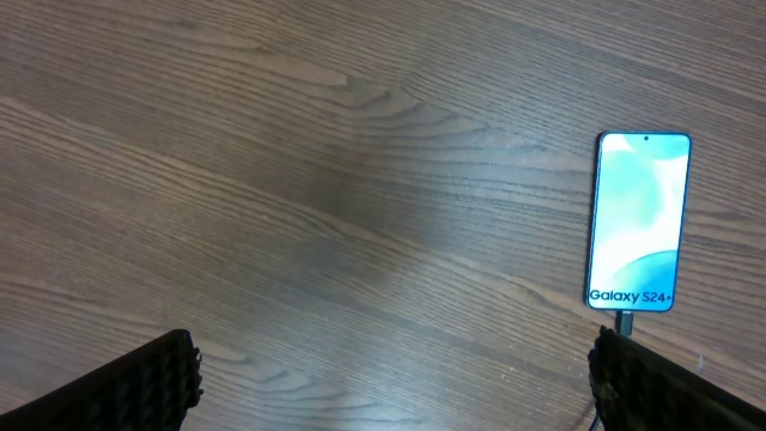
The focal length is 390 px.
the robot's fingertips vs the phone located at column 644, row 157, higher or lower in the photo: lower
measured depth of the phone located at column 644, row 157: 13.0 in
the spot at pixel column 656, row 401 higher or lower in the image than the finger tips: lower
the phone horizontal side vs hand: right
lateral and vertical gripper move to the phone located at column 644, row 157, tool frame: 8.8 in to the right; 1.1 in down
